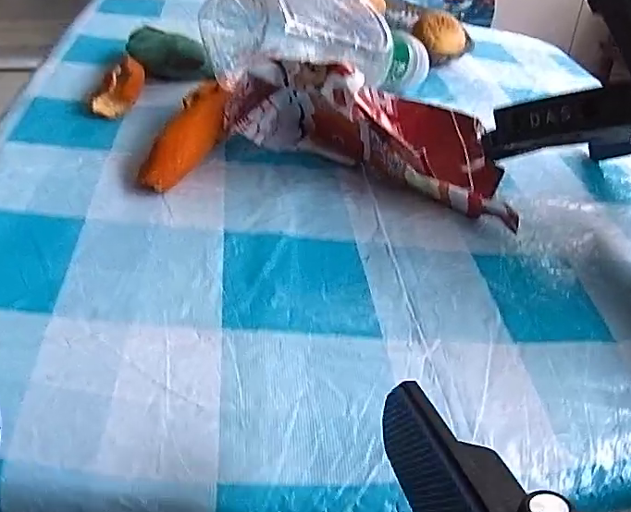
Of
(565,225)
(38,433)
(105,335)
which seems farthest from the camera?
(565,225)

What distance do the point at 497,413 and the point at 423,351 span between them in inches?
1.33

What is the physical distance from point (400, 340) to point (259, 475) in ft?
0.238

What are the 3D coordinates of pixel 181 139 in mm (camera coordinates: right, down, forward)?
(-57, -51, 239)

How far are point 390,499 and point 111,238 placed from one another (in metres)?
0.137

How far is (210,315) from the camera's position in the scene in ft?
0.607

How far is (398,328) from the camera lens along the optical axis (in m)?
0.198

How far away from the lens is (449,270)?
23.2cm

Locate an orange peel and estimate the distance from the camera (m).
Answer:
(183, 139), 0.240 m

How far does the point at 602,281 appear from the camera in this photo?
246 mm

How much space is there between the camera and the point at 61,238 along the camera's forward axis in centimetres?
19.9

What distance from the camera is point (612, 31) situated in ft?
0.736

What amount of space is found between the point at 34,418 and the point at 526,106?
23.5cm

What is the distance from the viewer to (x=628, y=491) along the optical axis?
0.160m

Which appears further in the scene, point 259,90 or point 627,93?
point 259,90

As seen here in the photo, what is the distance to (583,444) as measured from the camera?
0.168 meters

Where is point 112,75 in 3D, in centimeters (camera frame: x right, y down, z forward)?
(-10.3, -9.5, 27.4)

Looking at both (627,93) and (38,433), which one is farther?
(627,93)

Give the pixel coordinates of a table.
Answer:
(285, 305)
